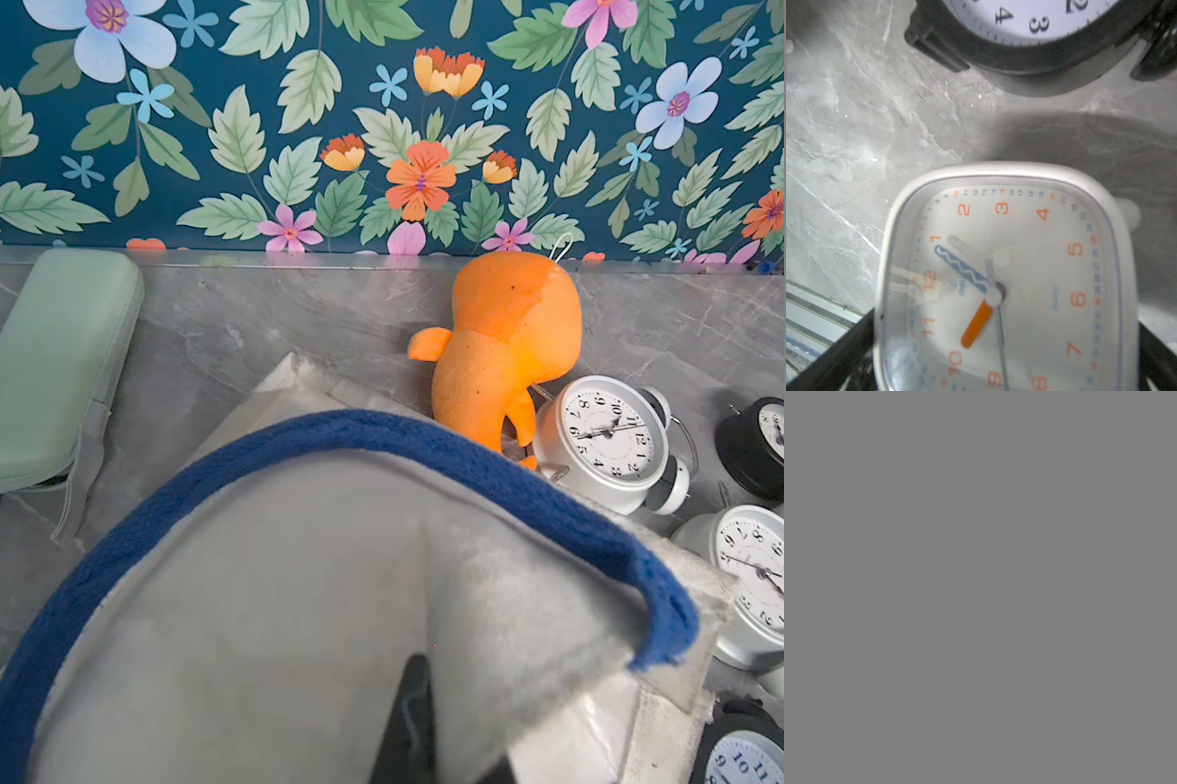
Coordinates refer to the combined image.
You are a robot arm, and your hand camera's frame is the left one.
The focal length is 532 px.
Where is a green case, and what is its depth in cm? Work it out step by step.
Pixel: (44, 369)
Edge pixels: (9, 494), (99, 250)
Size in pixels = sqrt((99 - 9)**2 + (494 - 250)**2) = 260 px
Real size ~ 17.2 cm
Depth = focal length * real size / size in pixels = 532 * 17.2 / 260 = 35.2 cm
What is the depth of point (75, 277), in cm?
38.9
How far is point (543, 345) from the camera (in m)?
0.44
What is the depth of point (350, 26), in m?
0.40
